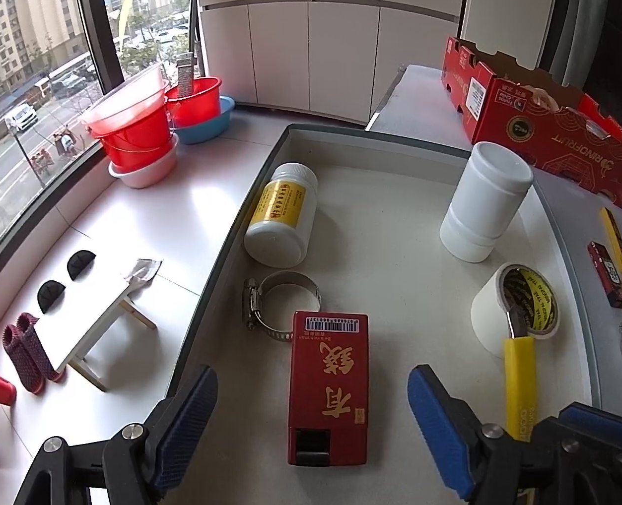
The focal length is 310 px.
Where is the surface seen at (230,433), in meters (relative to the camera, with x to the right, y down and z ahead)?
(-0.037, 0.081, 0.118)

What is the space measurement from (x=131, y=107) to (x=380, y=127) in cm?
96.9

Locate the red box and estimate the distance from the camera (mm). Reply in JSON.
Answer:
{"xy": [328, 388], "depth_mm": 114}

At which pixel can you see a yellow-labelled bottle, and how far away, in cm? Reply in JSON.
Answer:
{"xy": [284, 212], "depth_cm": 15.9}

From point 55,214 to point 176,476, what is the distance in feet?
4.468

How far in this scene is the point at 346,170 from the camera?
0.237 metres

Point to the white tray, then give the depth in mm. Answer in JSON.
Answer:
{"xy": [384, 229], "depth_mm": 196}

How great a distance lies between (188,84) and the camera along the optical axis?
1153mm

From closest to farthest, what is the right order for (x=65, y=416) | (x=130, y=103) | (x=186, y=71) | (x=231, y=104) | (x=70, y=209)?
(x=65, y=416) < (x=130, y=103) < (x=70, y=209) < (x=186, y=71) < (x=231, y=104)

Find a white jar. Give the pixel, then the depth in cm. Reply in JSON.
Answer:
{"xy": [486, 202], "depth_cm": 14.1}

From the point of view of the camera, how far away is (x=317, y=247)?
0.186 metres

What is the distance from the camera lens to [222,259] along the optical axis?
0.487ft

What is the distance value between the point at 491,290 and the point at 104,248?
3.743 ft

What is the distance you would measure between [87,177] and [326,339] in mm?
1383

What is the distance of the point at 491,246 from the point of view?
0.167 metres

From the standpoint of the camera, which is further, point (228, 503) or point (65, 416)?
point (65, 416)

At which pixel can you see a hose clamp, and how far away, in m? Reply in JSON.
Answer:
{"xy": [278, 306], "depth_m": 0.160}

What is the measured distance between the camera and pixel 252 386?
132 mm

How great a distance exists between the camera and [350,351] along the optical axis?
12.3cm

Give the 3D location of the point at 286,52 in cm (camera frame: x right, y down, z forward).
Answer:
(-10.5, -88.0, 112.5)

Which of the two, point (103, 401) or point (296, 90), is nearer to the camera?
point (103, 401)

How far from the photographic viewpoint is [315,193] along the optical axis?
0.613 ft
